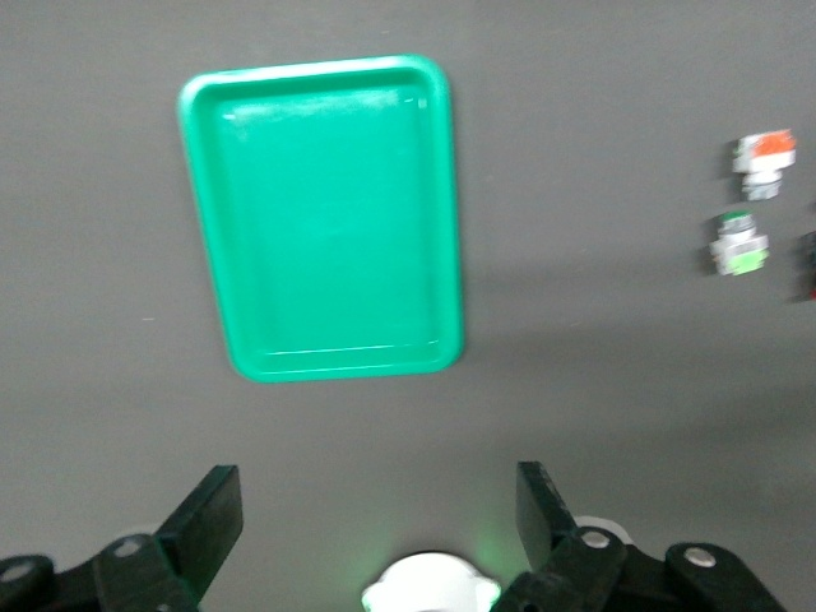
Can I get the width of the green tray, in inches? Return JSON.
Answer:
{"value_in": 10.5}
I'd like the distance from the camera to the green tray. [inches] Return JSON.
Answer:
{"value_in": 20.6}
